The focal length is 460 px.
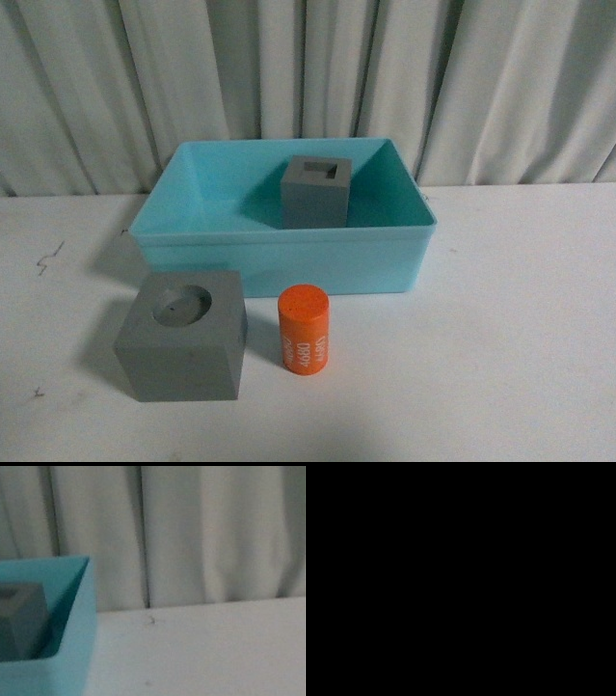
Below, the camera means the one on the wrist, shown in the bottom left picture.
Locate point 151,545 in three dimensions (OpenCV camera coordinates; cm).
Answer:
(0.0, -4.9, 65.0)

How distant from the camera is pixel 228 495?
2.055 feet

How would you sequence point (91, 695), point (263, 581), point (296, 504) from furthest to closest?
point (263, 581)
point (296, 504)
point (91, 695)

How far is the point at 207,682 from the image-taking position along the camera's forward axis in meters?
0.535

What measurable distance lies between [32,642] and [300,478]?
0.408 metres

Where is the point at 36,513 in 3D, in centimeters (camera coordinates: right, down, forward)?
(-14.8, -8.7, 61.7)

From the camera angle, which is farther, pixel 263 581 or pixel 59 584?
pixel 263 581

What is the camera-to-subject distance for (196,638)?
620 mm

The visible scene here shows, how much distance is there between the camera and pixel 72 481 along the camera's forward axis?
59.7 cm

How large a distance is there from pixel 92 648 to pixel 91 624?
32 mm

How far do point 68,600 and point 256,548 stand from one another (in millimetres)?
276

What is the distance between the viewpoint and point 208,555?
65.7cm

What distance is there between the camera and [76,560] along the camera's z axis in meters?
0.625

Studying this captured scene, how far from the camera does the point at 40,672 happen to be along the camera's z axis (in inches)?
16.53

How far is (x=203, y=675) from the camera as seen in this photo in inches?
21.52

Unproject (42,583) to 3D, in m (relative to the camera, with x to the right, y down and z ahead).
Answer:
(-0.147, 0.004, 0.639)

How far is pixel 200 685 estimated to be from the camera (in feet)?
1.745

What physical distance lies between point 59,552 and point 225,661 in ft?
0.908

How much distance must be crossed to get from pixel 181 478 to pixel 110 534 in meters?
0.126

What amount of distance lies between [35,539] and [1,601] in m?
0.105

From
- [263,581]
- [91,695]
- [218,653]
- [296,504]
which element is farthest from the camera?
[263,581]

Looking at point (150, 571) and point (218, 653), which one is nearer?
point (218, 653)

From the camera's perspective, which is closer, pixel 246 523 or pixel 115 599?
pixel 246 523
